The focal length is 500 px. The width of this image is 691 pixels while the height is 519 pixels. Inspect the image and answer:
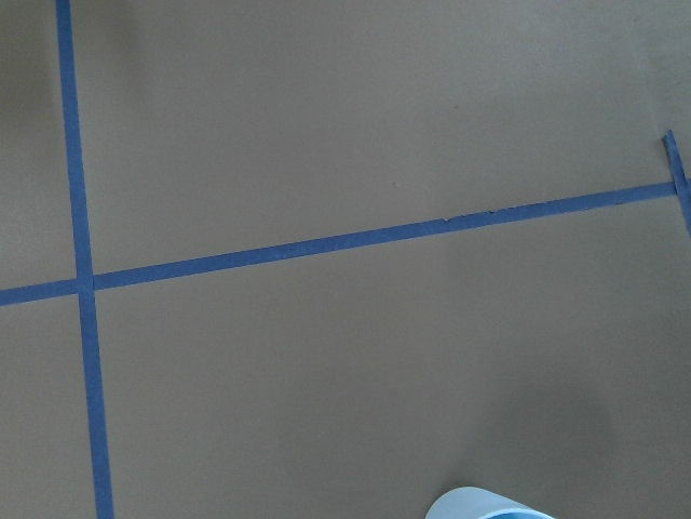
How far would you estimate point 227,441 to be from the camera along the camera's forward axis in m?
0.303

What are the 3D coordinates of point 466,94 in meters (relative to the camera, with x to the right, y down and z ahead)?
(0.084, -0.116, 0.349)

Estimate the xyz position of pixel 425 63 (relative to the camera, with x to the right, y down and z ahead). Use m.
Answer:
(0.056, -0.139, 0.352)

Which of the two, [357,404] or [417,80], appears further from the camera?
[417,80]

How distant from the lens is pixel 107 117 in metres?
0.336

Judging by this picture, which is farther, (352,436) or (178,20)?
(178,20)

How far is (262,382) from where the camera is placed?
31.0 centimetres

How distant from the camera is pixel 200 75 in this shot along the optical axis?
34.3 centimetres

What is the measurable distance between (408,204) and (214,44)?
17.5cm

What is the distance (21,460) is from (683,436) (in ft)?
1.333

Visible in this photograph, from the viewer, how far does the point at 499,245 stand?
33.1 centimetres

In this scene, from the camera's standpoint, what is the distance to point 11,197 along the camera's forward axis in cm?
32.3

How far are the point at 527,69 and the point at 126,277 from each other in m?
0.306

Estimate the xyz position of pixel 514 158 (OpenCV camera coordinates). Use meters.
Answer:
(0.115, -0.071, 0.342)

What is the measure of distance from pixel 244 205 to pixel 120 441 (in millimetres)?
162

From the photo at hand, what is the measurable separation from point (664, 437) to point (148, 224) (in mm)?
354

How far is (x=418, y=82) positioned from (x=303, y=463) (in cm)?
26.1

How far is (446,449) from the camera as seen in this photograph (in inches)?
12.11

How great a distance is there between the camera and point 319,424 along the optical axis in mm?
307

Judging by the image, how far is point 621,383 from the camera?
318 mm

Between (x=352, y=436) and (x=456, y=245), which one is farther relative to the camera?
(x=456, y=245)
